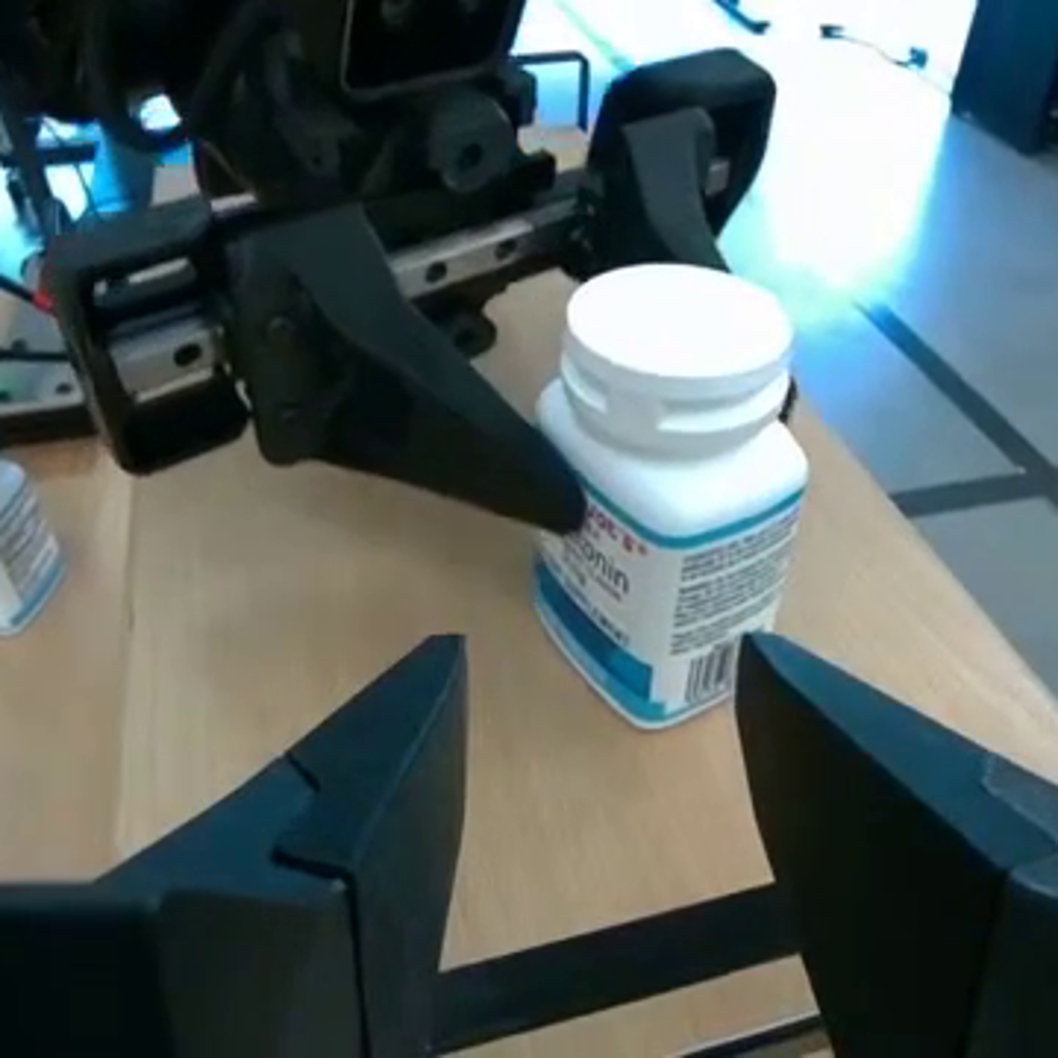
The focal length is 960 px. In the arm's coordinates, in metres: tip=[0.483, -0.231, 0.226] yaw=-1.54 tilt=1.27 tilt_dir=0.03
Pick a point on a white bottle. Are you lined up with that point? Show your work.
White bottle: at (662, 401)
Where the gripper would land if it went straight down: (589, 1011)
Gap right in the image ≈ 0.010 m
Gap up in the image ≈ 0.060 m
Image right, in the arm's axes = (cos(yaw), sin(yaw)) = (cos(-1.54), sin(-1.54)) = (0.031, -1.000)
Image up, in the arm's axes = (-sin(yaw), cos(yaw)) = (1.000, 0.031)
Move = gap right × image right + gap up × image up = 0.010 × (0.031, -1.000) + 0.060 × (1.000, 0.031) = (0.060, -0.008) m
Target = tip + move = (0.483, -0.231) + (0.060, -0.008) = (0.543, -0.239) m
Length of the move = √(0.060² + (-0.008)²) = 0.061 m
Lined up (within 0.02 m)? 0.061 ≥ 0.02, so no
